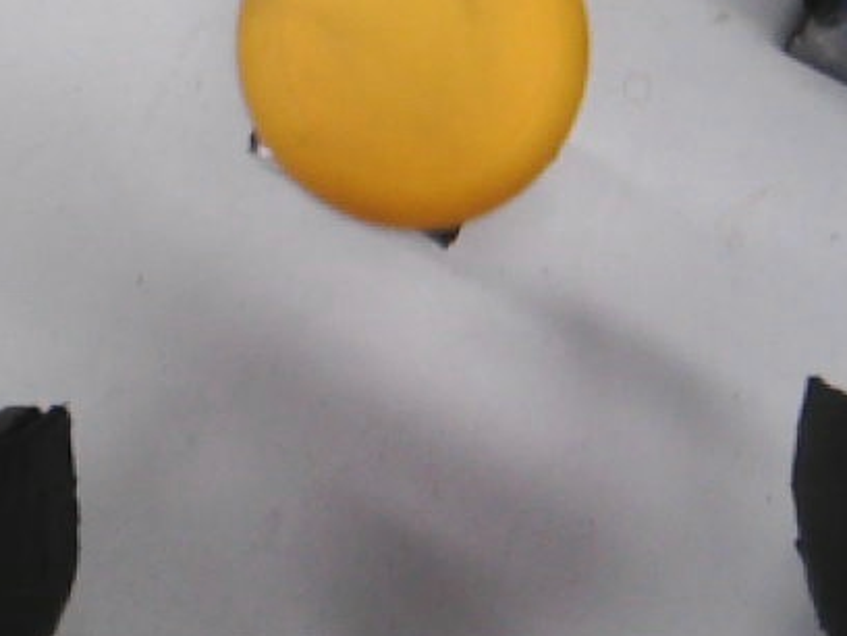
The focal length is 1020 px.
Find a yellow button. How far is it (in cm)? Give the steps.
Location: (416, 30)
Edges: (239, 46), (586, 46)
Span in pixels = 586 - 239 = 347 px
Physical span: about 3.7 cm
Distance from the camera = focal length * physical span / span in pixels = 1020 * 3.7 / 347 = 10.9 cm
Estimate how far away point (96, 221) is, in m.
0.176
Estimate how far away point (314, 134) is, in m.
0.106
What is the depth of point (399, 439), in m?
0.179
